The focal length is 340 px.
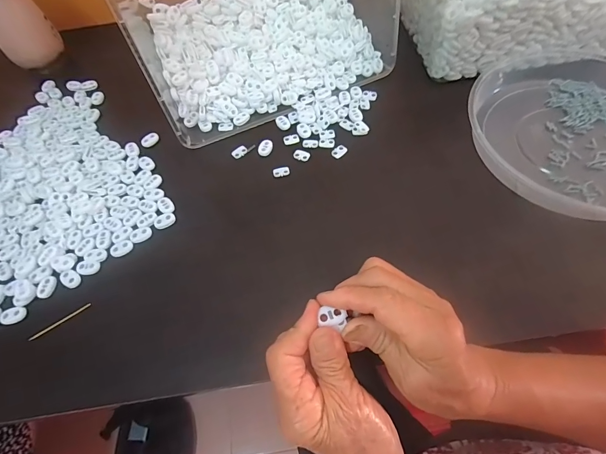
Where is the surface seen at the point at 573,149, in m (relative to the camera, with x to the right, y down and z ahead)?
(0.302, -0.086, 0.382)

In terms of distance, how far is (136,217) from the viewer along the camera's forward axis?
375 millimetres

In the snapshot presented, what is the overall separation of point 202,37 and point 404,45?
27.7 cm

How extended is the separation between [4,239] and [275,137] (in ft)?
1.047

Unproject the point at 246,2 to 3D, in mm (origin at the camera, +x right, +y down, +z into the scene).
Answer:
(-73, -290, 444)

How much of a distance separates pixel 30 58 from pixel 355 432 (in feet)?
2.128

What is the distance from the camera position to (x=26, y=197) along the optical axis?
394 mm

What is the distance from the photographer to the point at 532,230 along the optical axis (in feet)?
1.097

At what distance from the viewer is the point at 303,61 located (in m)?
0.450

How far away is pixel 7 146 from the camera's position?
43.9 centimetres

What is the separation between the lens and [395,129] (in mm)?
418

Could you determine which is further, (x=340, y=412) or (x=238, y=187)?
(x=238, y=187)

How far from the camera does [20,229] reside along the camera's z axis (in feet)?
1.240

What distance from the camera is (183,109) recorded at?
0.427 m

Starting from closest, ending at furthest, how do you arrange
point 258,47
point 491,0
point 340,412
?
point 340,412 < point 491,0 < point 258,47

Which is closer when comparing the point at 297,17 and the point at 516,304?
the point at 516,304

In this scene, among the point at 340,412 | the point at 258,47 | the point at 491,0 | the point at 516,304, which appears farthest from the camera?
the point at 258,47

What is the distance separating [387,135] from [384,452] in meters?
0.327

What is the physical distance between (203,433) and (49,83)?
900 millimetres

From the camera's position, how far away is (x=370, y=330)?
0.228 metres

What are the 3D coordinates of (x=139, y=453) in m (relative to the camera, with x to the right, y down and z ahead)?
(-0.419, 0.580, 0.880)

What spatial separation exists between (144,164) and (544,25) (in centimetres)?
49.3

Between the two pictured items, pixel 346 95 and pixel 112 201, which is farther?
pixel 346 95
